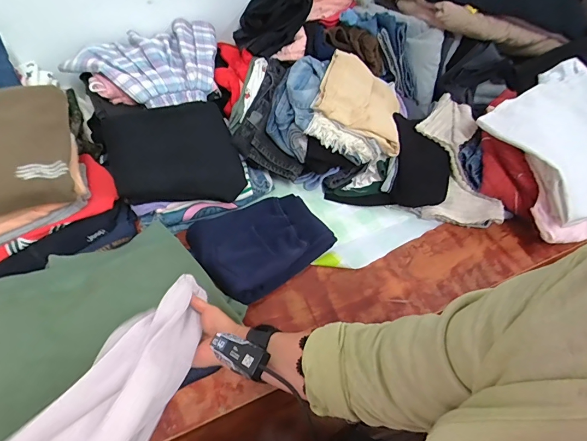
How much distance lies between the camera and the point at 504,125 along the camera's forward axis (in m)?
0.83

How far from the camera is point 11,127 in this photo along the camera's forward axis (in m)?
0.62

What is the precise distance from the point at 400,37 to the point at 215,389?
90.0 cm

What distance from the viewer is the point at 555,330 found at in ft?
0.66

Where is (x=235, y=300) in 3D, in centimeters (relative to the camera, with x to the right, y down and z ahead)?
(-11.6, 15.9, 74.6)

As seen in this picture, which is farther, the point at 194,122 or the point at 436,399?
the point at 194,122

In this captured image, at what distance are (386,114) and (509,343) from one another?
0.74m

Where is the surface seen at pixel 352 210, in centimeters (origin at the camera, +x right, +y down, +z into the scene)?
(14.5, -2.4, 92.0)

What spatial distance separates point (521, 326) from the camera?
0.22m

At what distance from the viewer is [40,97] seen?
657mm

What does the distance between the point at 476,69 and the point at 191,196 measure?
2.628 ft

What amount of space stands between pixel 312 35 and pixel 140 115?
0.47 meters

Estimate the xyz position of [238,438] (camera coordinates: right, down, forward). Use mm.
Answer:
(-141, 555, 950)

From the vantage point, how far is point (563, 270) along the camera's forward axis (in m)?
0.22

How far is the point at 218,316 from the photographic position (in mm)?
518

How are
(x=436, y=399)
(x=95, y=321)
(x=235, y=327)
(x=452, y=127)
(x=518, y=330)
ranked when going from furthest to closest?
(x=452, y=127), (x=95, y=321), (x=235, y=327), (x=436, y=399), (x=518, y=330)

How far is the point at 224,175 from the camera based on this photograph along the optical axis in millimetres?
831

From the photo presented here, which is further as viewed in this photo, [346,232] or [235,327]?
[346,232]

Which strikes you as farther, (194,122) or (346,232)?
(346,232)

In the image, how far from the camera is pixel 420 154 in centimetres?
89.1

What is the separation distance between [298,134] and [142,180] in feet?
1.15

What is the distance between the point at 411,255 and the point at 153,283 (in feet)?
1.84

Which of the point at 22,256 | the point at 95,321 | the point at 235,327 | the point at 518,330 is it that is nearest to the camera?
the point at 518,330
